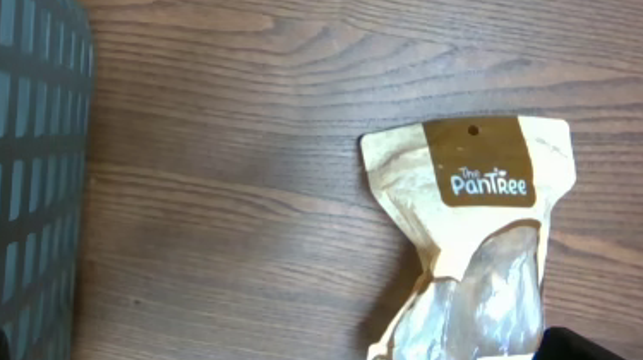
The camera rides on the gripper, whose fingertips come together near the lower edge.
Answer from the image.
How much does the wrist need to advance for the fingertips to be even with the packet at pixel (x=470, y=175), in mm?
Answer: 260 millimeters
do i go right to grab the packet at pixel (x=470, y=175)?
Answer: yes
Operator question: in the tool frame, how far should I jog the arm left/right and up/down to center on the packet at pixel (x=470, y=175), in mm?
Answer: right 138 millimeters / down 105 millimeters
